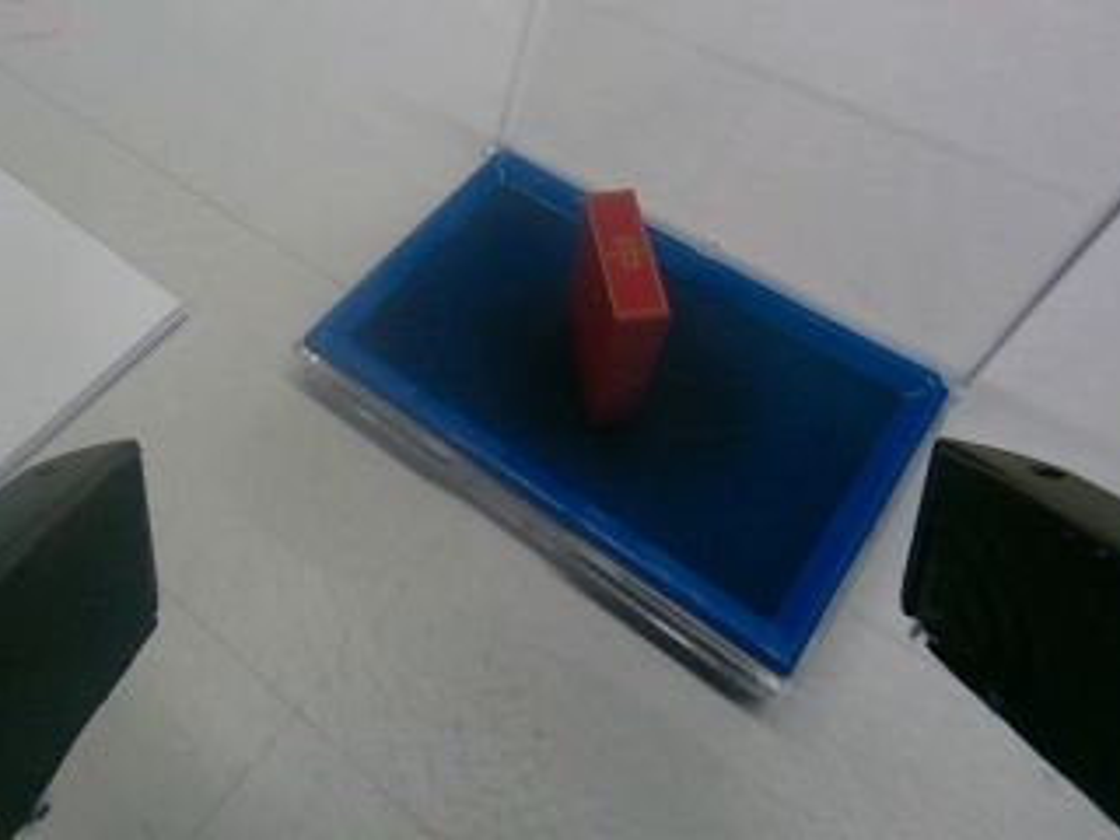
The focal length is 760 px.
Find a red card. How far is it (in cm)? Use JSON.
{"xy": [621, 306], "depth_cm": 14.1}
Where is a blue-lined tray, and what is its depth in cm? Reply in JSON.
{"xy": [708, 505], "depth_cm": 16.6}
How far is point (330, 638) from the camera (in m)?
0.171
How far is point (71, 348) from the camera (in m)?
0.209
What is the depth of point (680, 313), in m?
0.191
